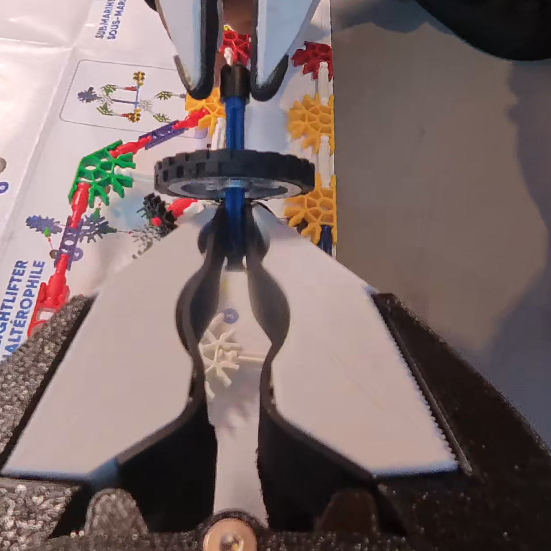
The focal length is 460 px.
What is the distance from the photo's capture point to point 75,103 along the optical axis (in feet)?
0.742

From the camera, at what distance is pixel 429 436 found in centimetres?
7.2

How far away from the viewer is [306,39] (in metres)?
0.272

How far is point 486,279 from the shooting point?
0.217m

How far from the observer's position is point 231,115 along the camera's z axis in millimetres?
125

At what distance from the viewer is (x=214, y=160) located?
111 millimetres
